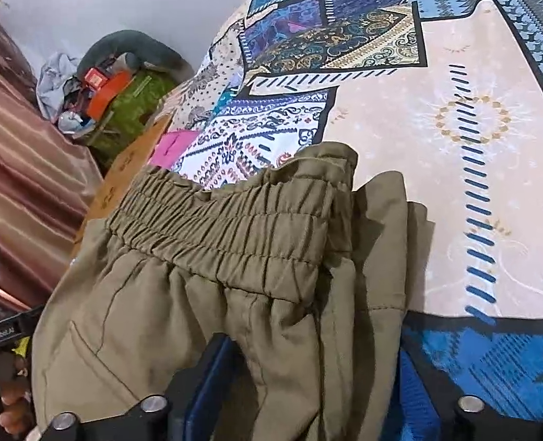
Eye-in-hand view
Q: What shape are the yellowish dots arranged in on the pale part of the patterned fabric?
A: They are arranged in a ring.
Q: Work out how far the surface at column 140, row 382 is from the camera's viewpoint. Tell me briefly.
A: 0.114 m from the camera.
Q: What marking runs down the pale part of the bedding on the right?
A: A column of short blue dashes
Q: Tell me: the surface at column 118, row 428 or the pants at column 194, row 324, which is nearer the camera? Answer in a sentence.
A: The surface at column 118, row 428 is nearer the lens.
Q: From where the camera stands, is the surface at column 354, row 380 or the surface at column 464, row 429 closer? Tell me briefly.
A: Should be the surface at column 464, row 429.
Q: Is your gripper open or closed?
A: Mostly closed
